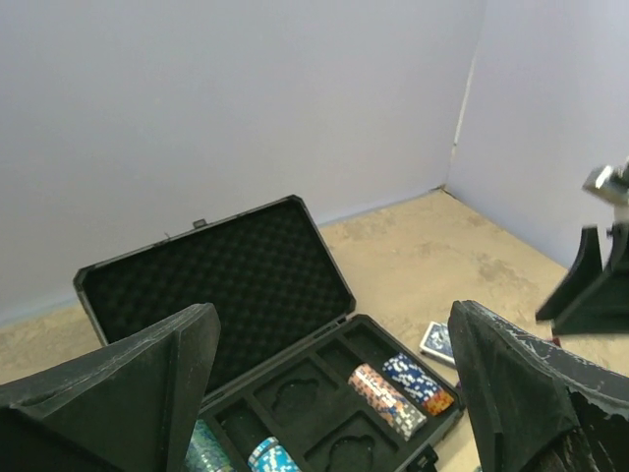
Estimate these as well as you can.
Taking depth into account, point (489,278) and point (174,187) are 61.4cm apart.
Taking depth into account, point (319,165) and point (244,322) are 41.0cm apart.
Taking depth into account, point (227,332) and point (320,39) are 52.0cm apart.
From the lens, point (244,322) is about 59.9cm away.
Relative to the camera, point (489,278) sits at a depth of 80.7cm.
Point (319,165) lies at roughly 89.0cm from the camera.
